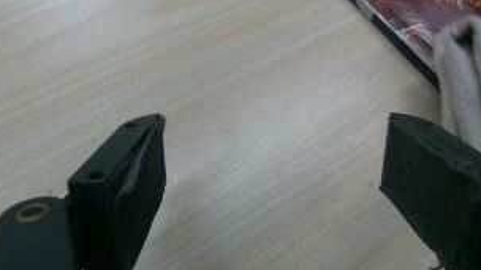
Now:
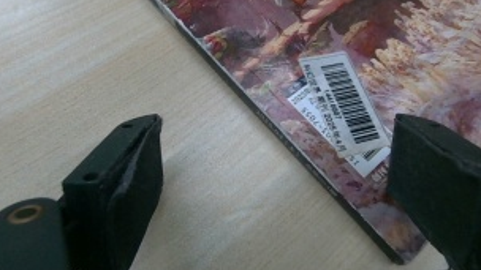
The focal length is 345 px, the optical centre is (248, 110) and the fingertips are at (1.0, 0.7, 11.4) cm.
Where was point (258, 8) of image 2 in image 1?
[445, 10]
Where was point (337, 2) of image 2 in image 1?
out of view
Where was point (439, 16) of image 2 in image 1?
out of view
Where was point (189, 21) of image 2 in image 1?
[387, 15]
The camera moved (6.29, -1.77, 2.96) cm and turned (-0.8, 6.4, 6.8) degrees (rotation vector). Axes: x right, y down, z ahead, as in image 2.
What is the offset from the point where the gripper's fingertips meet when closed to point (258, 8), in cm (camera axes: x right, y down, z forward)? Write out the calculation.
Same point in image 1: (445, 10)
Lens distortion: small
Without the rotation = (445, 10) rotated by (0.8, -6.4, -6.8) degrees = (385, -9)
Shift in x = 385 - 258 = 127 px
Pixels from centre = 385 - 248 = 137 px
Depth = (focal length * move right - pixels from centre * move ahead) / shift = (345 * 6.29 - 137 * 2.96) / 127 = (2170.05 - 405.52) / 127 = 1764.53 / 127 = 13.9 cm
Right of the camera = (x - centre x) * depth / focal length = (258 - 248) * 13.9 / 345 = 0.4 cm
Down from the camera = (y - centre y) * depth / focal length = (8 - 110) * 13.9 / 345 = -4.1 cm
Offset = (right, down, depth) - fingertips = (0.4, -4.1, 13.9) - (1.0, 0.7, 11.4) = (-0.6, -4.8, 2.5) cm
If I closed now, would that point be between the fingertips? no
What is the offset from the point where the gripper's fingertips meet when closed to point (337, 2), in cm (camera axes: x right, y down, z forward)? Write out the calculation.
Same point in image 1: out of view, so can't triangulate
Depth by eye ≈ 14.2 cm
Right of the camera = (x - centre x) * depth / focal length = (337 - 248) * 14.2 / 345 = 3.7 cm
Down from the camera = (y - centre y) * depth / focal length = (2 - 110) * 14.2 / 345 = -4.4 cm
Offset = (right, down, depth) - fingertips = (3.7, -4.4, 14.2) - (1.0, 0.7, 11.4) = (2.7, -5.1, 2.8) cm
If I closed now, would that point be between the fingertips? no
